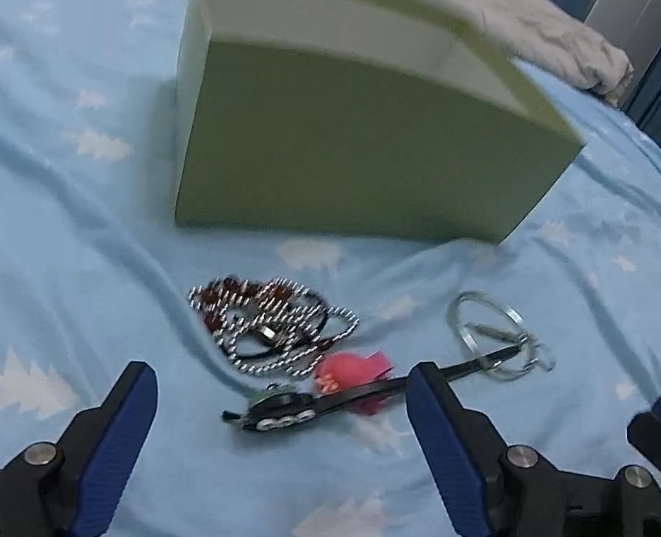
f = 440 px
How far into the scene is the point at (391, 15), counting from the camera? 0.313 meters.
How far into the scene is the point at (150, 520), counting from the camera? 0.124 meters.
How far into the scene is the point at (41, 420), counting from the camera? 0.129 meters.
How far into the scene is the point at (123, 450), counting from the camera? 0.082 meters.
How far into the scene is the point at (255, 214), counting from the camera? 0.222 meters.
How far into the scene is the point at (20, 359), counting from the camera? 0.139 meters.
